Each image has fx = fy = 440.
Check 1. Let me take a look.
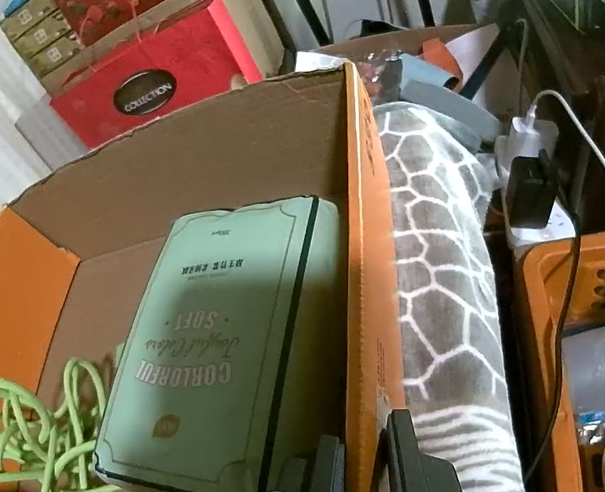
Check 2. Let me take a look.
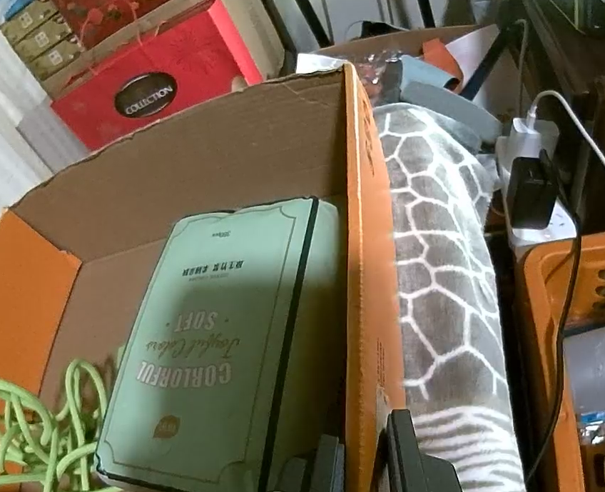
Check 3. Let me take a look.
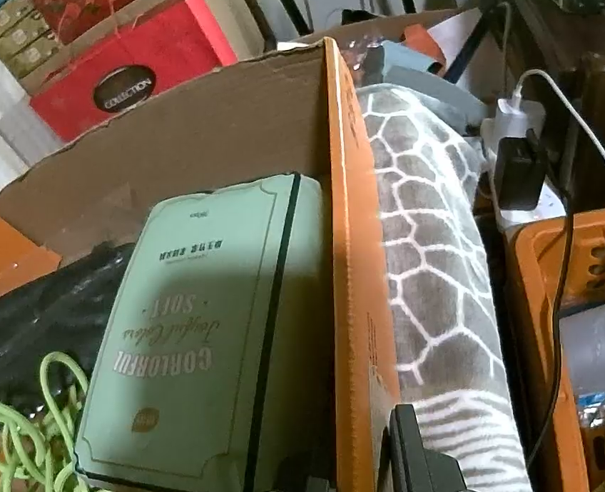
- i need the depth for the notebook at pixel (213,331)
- The notebook at pixel (213,331) sits about 136 millimeters away.
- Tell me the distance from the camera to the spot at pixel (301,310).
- The camera is 137 millimeters from the spot at pixel (301,310).
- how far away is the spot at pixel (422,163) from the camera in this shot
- It's roughly 262 millimeters from the lens.
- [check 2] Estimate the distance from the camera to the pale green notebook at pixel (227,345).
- It's 147 millimeters away.
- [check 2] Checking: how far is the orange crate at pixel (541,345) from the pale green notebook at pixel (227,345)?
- Around 197 millimeters, point to point.
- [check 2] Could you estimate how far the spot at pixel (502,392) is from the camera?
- 187 millimeters, roughly.
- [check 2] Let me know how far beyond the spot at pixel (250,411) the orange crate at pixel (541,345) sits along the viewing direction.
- by 108 millimeters
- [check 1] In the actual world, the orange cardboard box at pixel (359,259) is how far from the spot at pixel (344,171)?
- ~150 millimeters
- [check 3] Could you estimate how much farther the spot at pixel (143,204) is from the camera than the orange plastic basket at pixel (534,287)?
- The gap is 56 millimeters.
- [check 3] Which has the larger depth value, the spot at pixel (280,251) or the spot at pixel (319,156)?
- Looks like the spot at pixel (319,156).
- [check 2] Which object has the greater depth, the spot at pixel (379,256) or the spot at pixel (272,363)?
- The spot at pixel (379,256) is farther.
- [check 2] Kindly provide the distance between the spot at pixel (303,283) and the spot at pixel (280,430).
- Around 54 millimeters, point to point.
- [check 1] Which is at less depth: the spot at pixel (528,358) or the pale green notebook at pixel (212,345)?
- The pale green notebook at pixel (212,345) is the nearer one.
